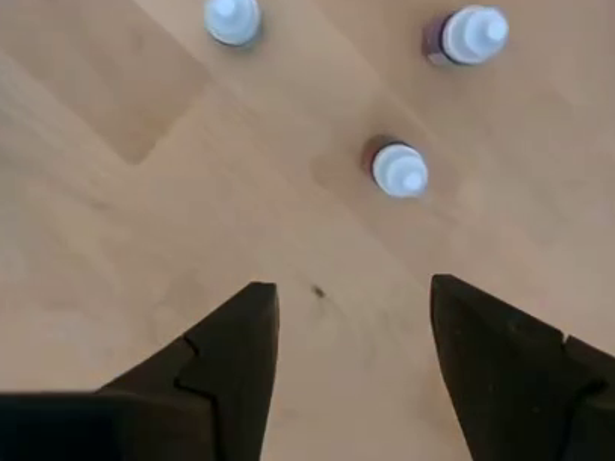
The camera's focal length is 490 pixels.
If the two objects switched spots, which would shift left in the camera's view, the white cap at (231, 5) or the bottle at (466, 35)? the bottle
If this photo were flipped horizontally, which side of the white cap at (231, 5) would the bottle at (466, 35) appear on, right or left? left
